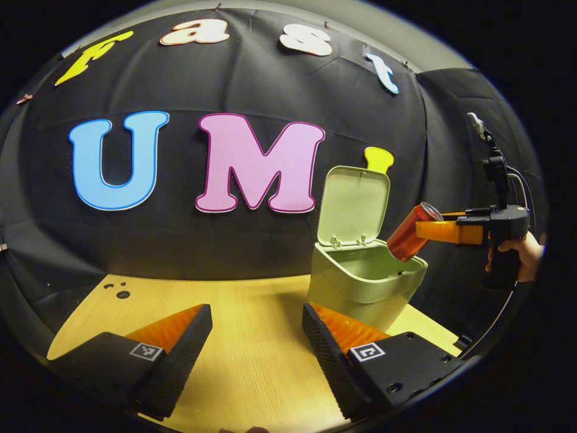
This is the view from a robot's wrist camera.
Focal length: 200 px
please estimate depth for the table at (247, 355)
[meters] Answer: 0.325
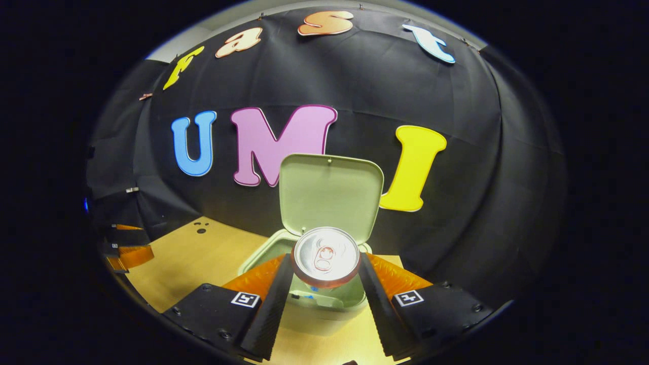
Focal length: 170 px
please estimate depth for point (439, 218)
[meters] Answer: 0.456
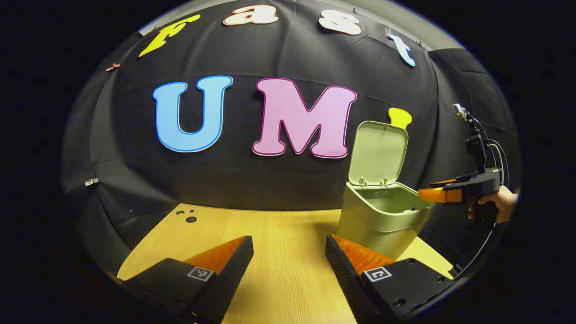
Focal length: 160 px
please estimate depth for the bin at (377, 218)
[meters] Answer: 0.226
